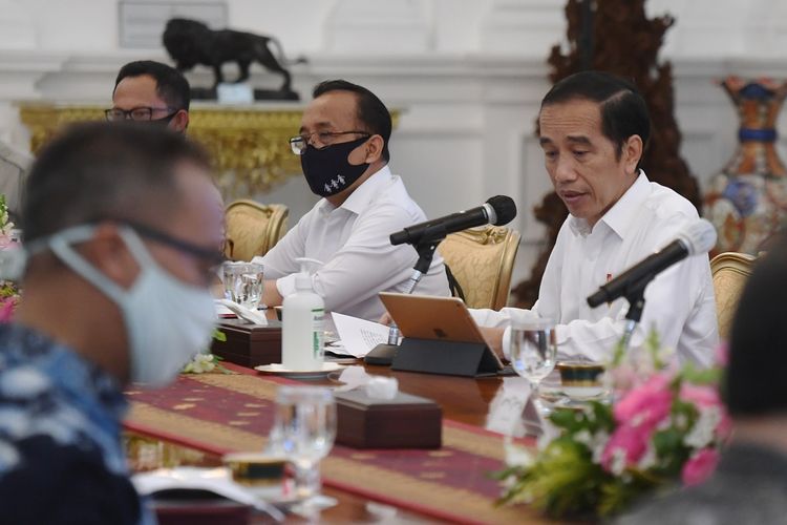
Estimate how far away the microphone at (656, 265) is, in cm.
471.1
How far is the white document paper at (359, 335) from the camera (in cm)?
674.2
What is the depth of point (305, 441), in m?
3.684
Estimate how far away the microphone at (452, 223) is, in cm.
615.2
